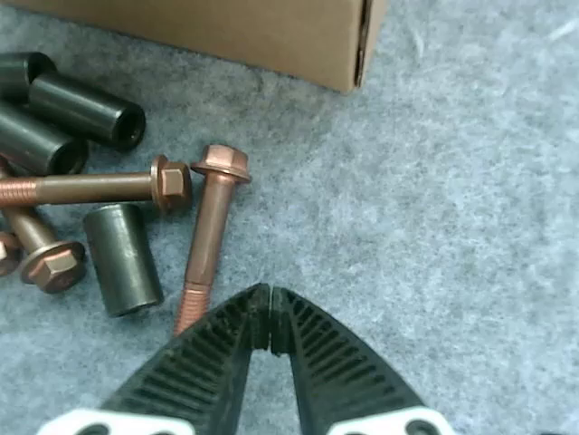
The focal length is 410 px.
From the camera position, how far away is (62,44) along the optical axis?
15.9 centimetres

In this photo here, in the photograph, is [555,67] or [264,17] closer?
[264,17]

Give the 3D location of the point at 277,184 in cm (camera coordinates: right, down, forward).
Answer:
(-0.8, -1.2, 14.4)

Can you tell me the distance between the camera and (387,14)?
0.491 feet

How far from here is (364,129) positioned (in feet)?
0.473

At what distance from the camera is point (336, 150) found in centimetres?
14.4

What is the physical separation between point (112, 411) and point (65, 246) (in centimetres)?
7.6

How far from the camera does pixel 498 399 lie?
0.128 metres

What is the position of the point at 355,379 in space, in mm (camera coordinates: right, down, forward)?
(12, 35, 88)

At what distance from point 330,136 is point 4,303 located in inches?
5.12

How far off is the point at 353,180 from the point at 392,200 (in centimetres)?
1.5

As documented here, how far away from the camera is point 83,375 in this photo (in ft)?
0.456

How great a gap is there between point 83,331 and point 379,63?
0.459 feet

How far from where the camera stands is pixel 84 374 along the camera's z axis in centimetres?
13.9

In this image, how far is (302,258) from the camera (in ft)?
0.457

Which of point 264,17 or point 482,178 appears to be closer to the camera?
point 264,17

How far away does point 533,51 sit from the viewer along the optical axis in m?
0.144

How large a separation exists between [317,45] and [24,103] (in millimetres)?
108

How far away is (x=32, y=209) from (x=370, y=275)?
0.388 ft

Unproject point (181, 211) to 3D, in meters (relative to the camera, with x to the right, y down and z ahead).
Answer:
(-0.042, -0.002, 0.145)
